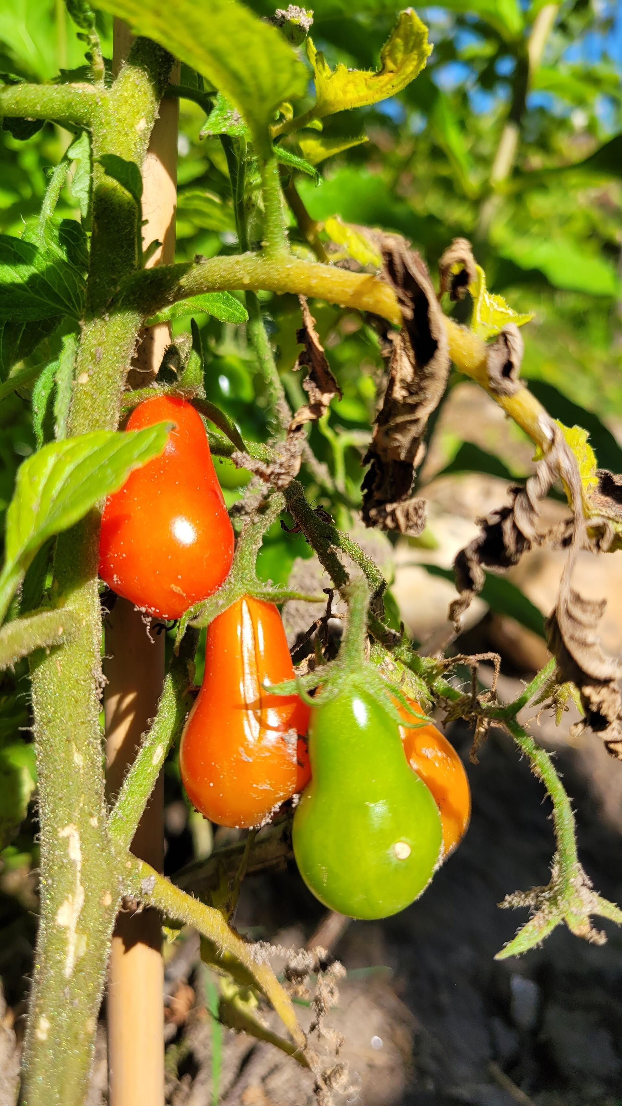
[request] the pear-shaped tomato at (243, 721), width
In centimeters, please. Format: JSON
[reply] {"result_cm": 3}
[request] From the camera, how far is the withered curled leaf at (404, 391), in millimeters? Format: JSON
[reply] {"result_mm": 244}
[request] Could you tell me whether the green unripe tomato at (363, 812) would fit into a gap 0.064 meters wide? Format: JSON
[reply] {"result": true}
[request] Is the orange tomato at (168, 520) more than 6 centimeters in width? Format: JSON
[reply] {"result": false}
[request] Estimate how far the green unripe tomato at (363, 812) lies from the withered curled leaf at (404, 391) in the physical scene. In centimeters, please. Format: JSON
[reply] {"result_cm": 9}
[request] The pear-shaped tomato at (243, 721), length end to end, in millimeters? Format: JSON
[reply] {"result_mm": 50}
